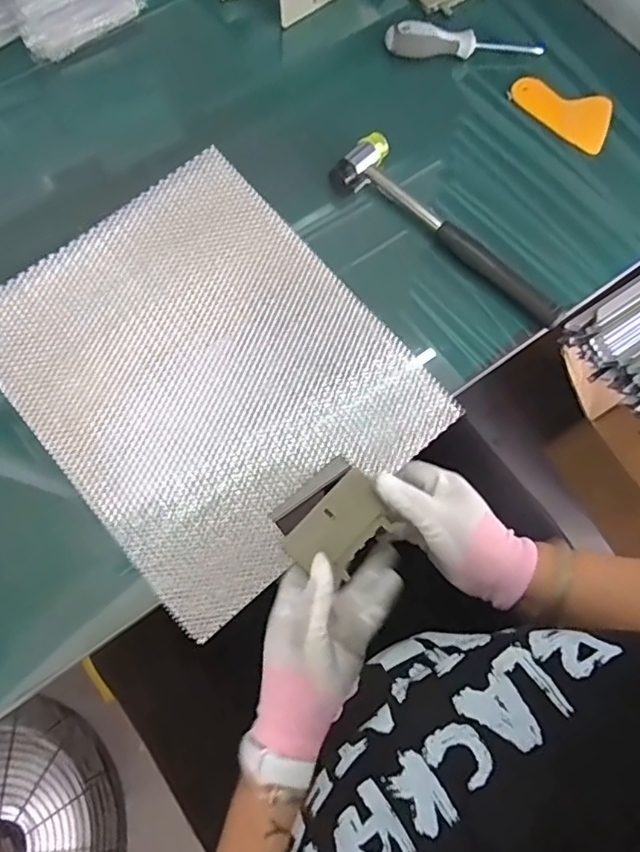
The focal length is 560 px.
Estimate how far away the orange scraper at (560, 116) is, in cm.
56.0
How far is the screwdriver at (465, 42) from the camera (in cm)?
55.9
